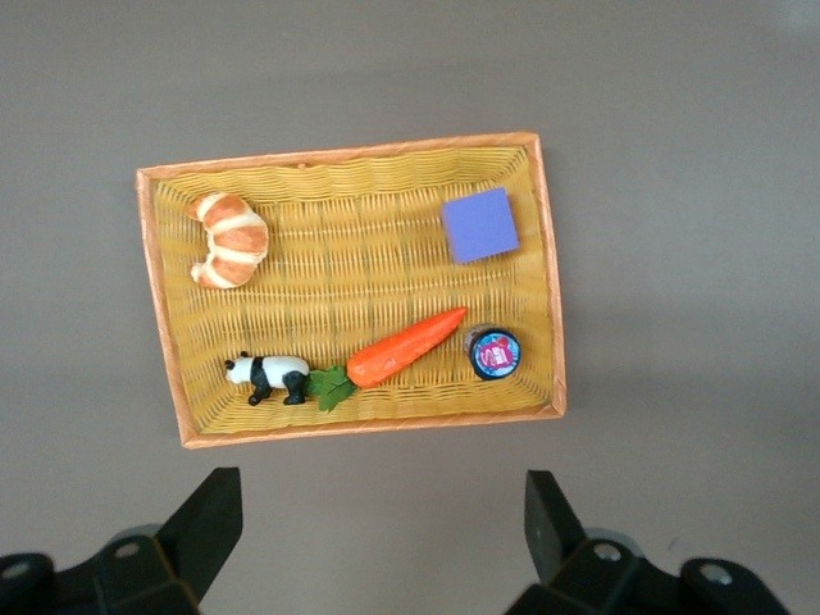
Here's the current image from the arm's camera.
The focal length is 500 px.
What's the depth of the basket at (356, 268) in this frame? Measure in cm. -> 54.5 cm
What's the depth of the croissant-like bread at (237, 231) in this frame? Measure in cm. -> 49.4 cm
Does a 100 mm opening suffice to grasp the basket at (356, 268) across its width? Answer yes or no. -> No
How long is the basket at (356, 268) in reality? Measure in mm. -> 395 mm
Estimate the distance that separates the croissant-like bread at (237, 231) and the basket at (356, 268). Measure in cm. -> 12.8 cm
